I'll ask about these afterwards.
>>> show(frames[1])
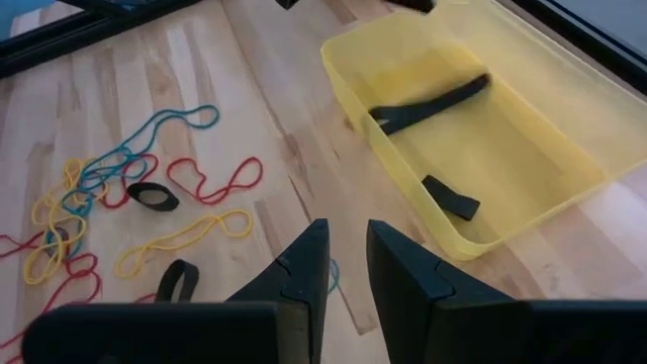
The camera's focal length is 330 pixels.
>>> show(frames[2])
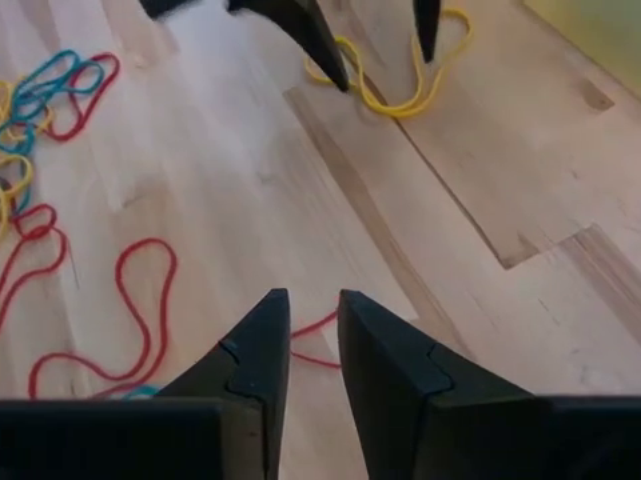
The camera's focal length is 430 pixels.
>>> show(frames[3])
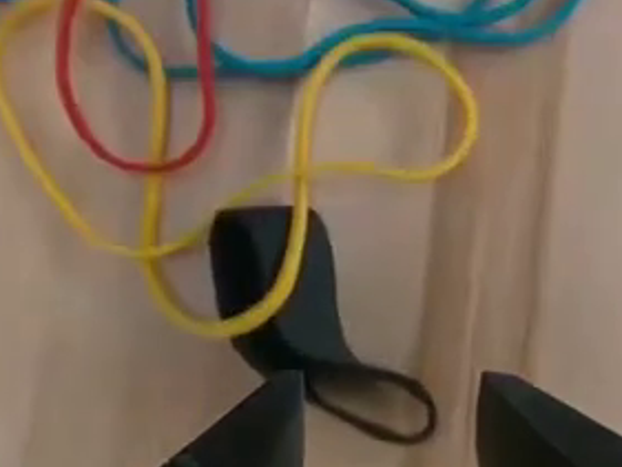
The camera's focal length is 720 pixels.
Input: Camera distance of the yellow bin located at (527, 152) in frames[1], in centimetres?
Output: 31.7 cm
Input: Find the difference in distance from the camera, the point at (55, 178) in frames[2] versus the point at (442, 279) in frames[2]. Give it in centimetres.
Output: 7.6 cm
